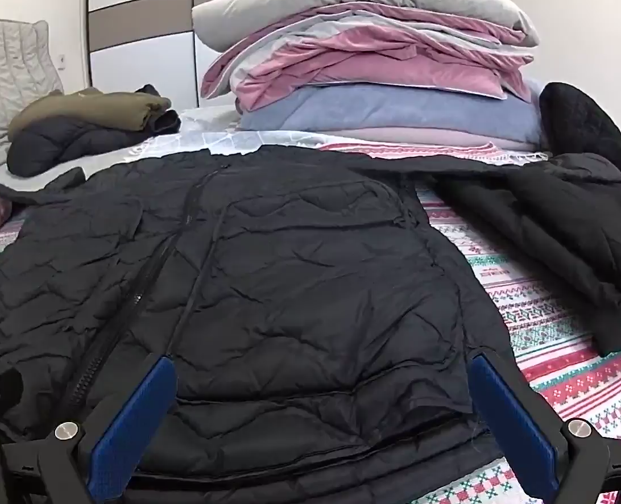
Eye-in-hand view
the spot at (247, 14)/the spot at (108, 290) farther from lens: The spot at (247, 14)
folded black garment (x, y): (607, 253)
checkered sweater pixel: Not in view
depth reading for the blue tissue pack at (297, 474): Not in frame
